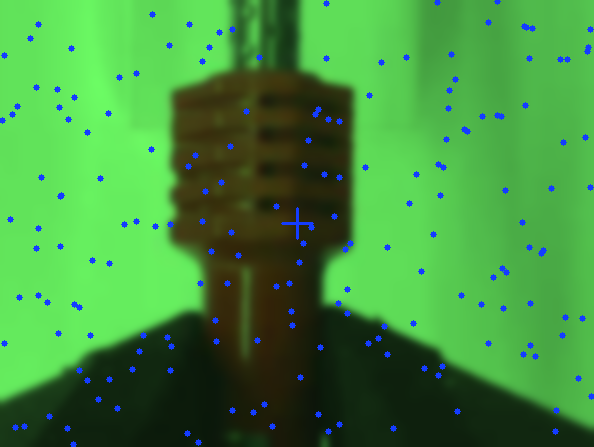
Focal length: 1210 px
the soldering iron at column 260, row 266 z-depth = 6.0 inches
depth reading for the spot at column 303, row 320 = 6.1 inches
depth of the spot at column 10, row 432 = 3.8 inches
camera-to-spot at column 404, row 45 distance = 10.1 inches
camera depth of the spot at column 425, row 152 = 10.3 inches
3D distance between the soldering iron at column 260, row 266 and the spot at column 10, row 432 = 2.4 inches
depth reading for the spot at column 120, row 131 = 10.0 inches
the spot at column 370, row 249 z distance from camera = 10.3 inches
